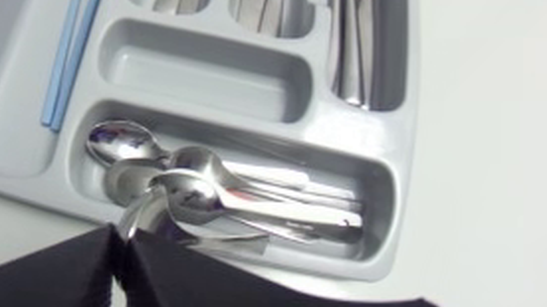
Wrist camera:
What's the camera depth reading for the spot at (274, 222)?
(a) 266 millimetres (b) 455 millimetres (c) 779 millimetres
(a) 266 millimetres
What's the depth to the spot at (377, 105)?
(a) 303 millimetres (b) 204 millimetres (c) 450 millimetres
(a) 303 millimetres
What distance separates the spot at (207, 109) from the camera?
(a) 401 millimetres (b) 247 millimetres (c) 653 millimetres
(b) 247 millimetres
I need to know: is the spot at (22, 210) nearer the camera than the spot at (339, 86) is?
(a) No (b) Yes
(b) Yes
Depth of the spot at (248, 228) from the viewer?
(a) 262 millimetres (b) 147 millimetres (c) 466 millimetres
(a) 262 millimetres
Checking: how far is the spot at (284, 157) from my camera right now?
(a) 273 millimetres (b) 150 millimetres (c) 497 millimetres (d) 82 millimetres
(a) 273 millimetres
